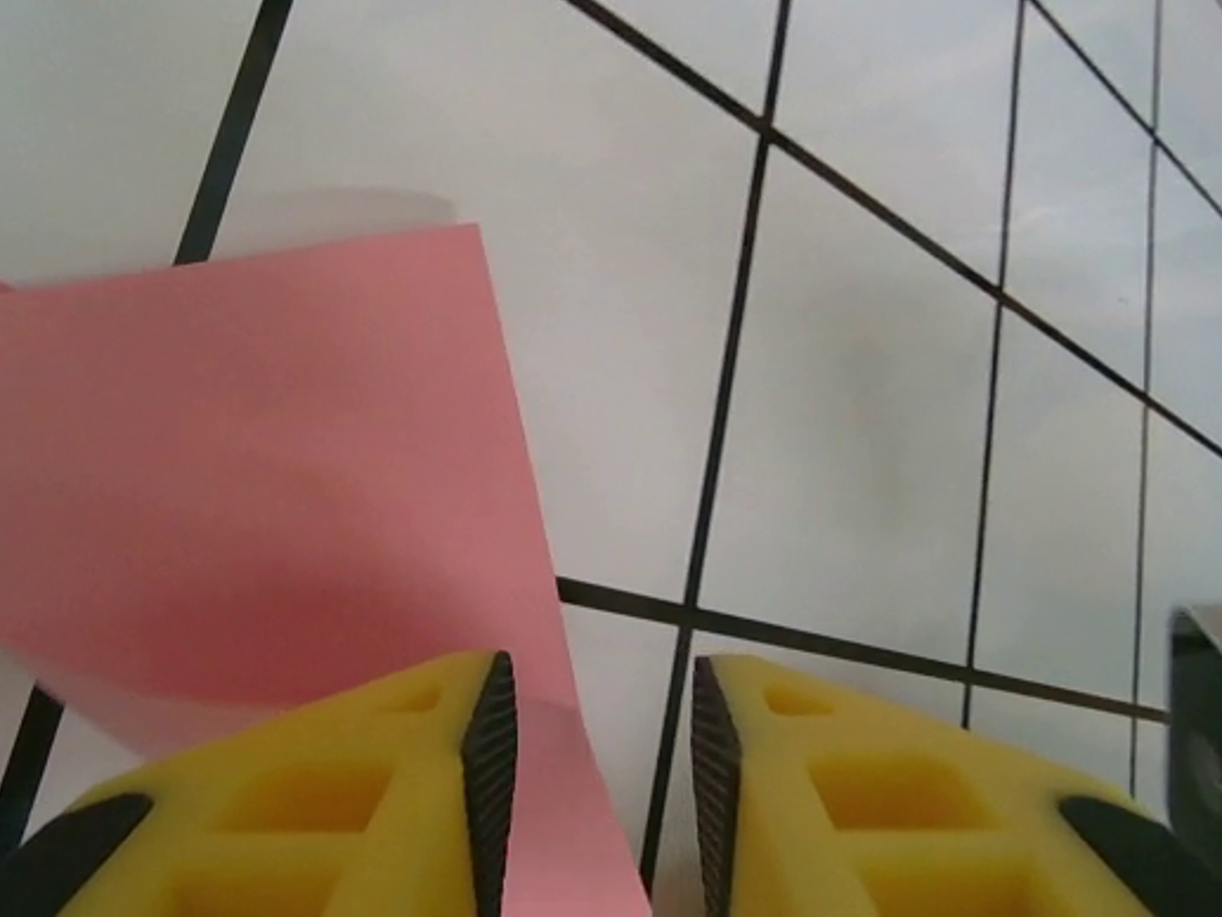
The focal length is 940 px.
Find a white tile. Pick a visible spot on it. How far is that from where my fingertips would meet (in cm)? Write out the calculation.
Where the fingertips would meet: at (605, 695), depth ≈ 9.4 cm
White tile: at (845, 516), depth ≈ 20.2 cm
Forward = object depth − fingertip depth = 20.2 − 9.4 = 10.8 cm
Right of the fingertips ≈ 5.3 cm
Down from the fingertips ≈ 0.1 cm
Total distance = √(forward² + right² + down²) = √(10.8² + 5.3² + 0.1²) = 12.0 cm
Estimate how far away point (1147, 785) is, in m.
0.287
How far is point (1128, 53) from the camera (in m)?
0.329
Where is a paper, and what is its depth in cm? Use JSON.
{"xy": [230, 490], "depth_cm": 11.7}
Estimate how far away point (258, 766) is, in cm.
6.8
